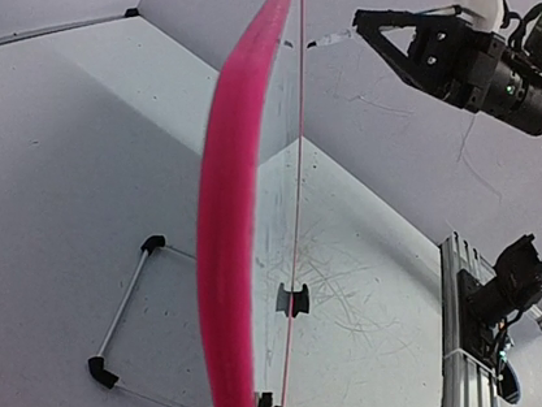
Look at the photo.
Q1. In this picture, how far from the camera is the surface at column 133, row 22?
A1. 72.4 cm.

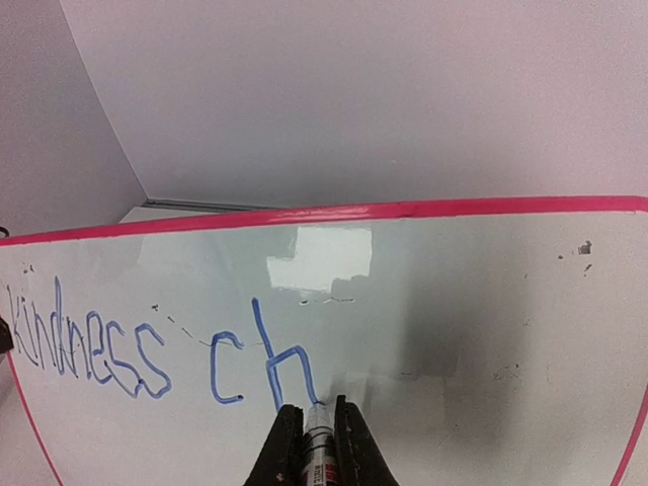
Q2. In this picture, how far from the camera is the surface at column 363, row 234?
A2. 13.2 cm.

